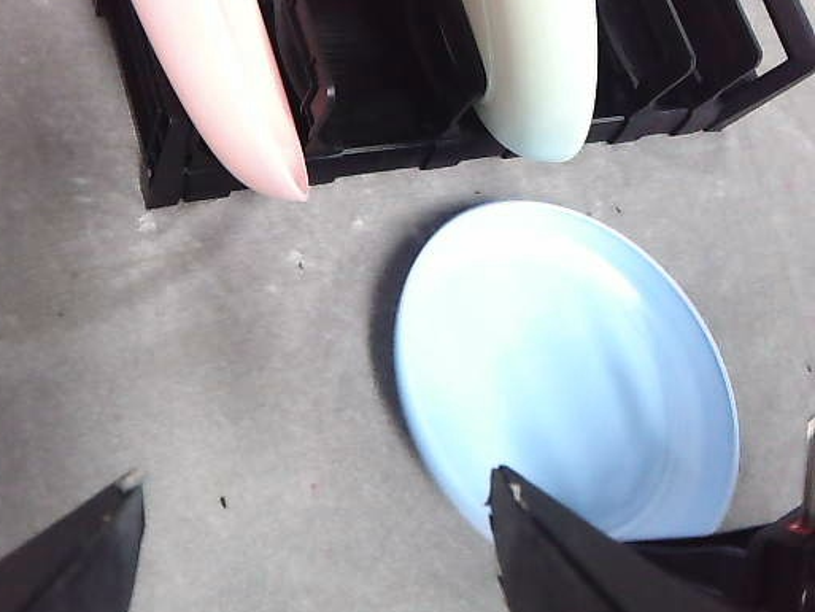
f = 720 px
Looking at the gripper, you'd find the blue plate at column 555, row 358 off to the right in this shot.
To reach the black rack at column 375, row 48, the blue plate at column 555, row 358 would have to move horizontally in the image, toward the left.
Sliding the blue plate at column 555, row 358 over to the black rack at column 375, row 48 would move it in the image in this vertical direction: up.
